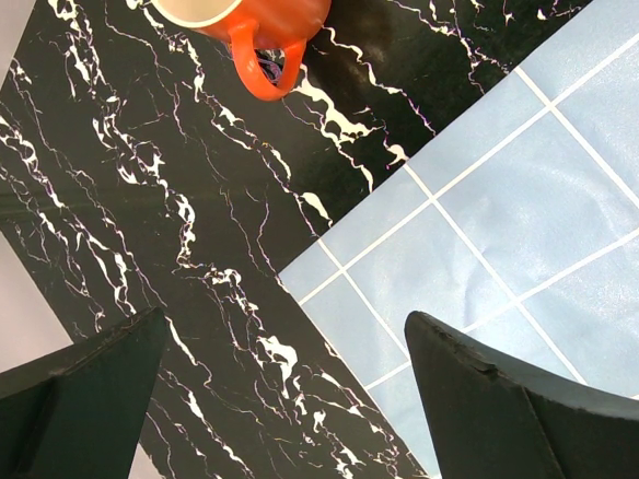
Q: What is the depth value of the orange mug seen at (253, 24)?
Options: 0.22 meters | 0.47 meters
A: 0.22 meters
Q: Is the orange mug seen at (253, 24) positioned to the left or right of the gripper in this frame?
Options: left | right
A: left
